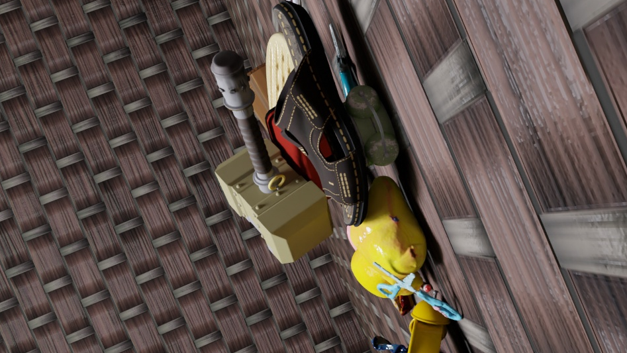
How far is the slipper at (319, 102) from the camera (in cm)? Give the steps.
Edge pixels: (272, 8), (359, 224)
Real size across the view ≈ 26.4 cm
Size in the image = √((359 − 272)² + (224 − 8)²) = 233 px
Focal length ≈ 610 px
Depth = focal length × real size ÷ size in the image = 610 × 26.4 ÷ 233 = 69.1 cm
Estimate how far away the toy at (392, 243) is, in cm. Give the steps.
Edge pixels: (384, 176), (384, 297)
Real size across the view ≈ 15.9 cm
Size in the image = 297 − 176 = 121 px
Depth = focal length × real size ÷ size in the image = 610 × 15.9 ÷ 121 = 80.2 cm
